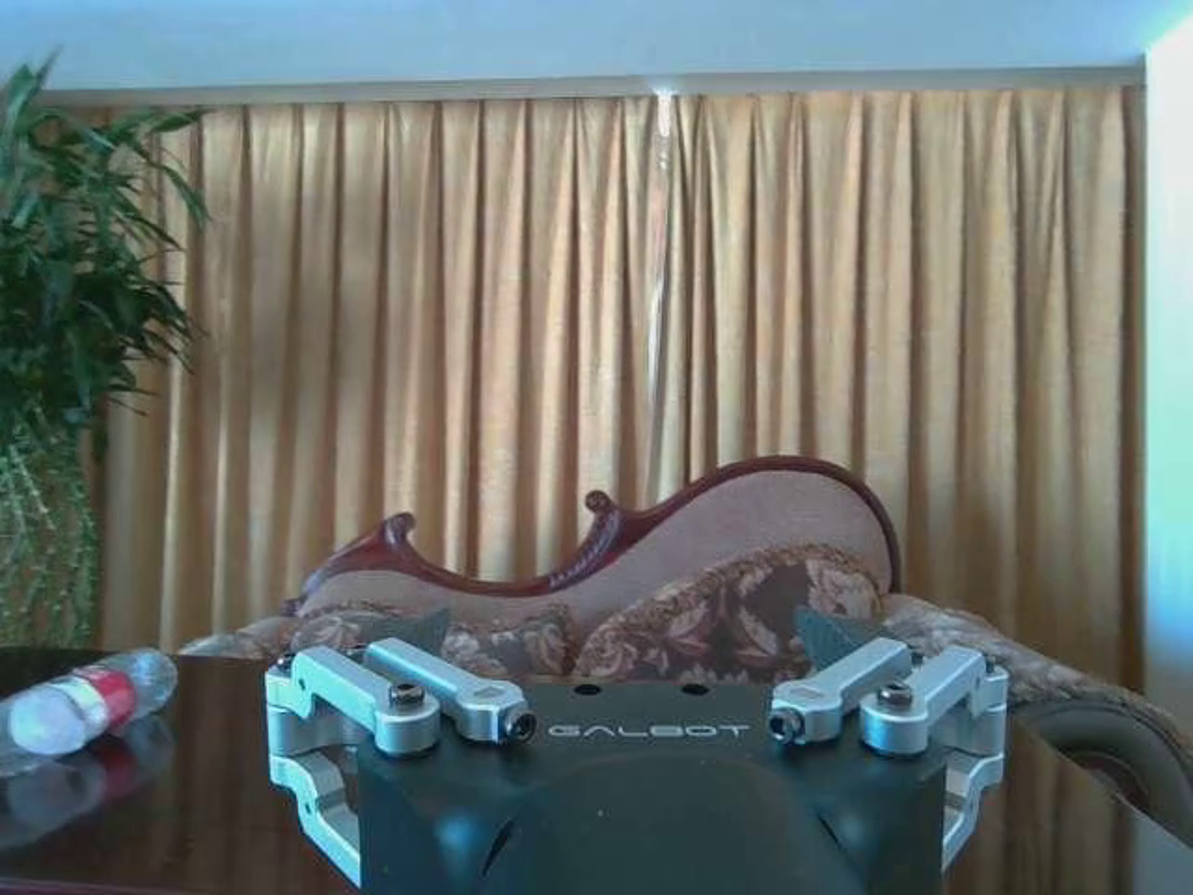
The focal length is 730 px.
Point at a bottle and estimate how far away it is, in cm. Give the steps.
Location: (56, 716)
Edges: (74, 670), (100, 734)
Apparent span = sqrt((100 - 74)**2 + (734 - 670)**2) = 69 px
Physical span ~ 5.8 cm
Depth = focal length * physical span / apparent span = 730 * 5.8 / 69 = 61.4 cm
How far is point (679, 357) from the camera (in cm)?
255.0
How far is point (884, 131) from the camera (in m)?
2.54
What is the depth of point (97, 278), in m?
1.99
